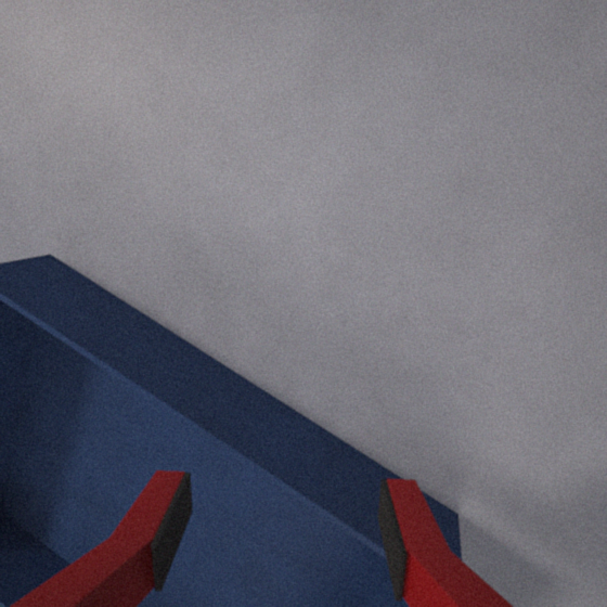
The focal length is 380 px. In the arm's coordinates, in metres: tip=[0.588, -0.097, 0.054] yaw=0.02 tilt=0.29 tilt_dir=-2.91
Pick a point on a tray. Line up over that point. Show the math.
Tray: pixel (120, 439)
Going straight down, the gripper lands at: (340, 377)
Gap right in the image ≈ -0.144 m
Gap up in the image ≈ -0.073 m
Image right, in the arm's axes = (cos(yaw), sin(yaw)) = (cos(0.02), sin(0.02)) = (1.000, 0.020)
Image up, in the arm's axes = (-sin(yaw), cos(yaw)) = (-0.020, 1.000)
Move = gap right * image right + gap up * image up = -0.144 * (1.000, 0.020) + (-0.073) * (-0.020, 1.000) = (-0.143, -0.076) m
Target = tip + move = (0.588, -0.097) + (-0.143, -0.076) = (0.445, -0.173) m
Distance to move = sqrt((-0.143)^2 + (-0.076)^2) = 0.162 m
Lined up before moving (within 0.02 m)? 0.162 >= 0.02, so no
